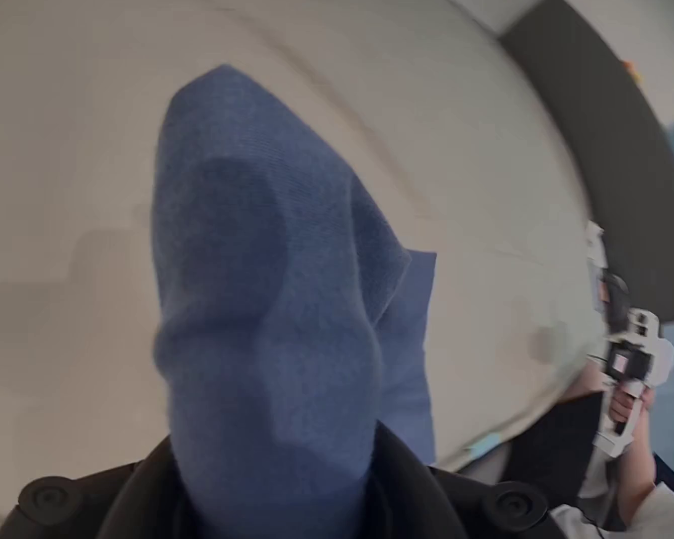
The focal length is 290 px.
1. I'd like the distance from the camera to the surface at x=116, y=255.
The range from the camera to the surface at x=116, y=255 is 13.6 cm.
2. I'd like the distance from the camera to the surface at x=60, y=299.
The range from the camera to the surface at x=60, y=299 is 11.3 cm.
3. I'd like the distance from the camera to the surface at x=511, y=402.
The range from the camera to the surface at x=511, y=402 is 30.5 cm.
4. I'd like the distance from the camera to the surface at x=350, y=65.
The range from the camera to the surface at x=350, y=65 is 27.9 cm.
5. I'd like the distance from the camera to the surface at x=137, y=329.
The range from the camera to the surface at x=137, y=329 is 13.6 cm.
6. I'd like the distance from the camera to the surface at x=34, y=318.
The range from the camera to the surface at x=34, y=318 is 10.1 cm.
